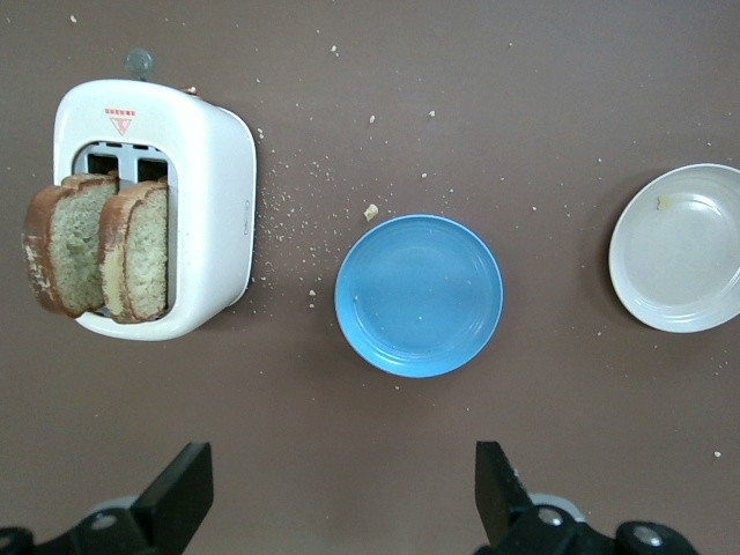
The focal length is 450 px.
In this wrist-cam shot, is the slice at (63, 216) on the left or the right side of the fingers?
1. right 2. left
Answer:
2
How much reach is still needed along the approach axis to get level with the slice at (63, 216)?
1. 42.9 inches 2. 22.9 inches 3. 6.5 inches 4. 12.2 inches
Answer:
3
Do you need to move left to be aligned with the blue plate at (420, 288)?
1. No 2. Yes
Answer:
1
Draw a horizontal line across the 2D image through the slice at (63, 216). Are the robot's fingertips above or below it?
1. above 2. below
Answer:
2
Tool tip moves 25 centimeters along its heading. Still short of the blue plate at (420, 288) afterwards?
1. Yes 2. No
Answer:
1
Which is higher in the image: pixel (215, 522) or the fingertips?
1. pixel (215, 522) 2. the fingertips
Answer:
2
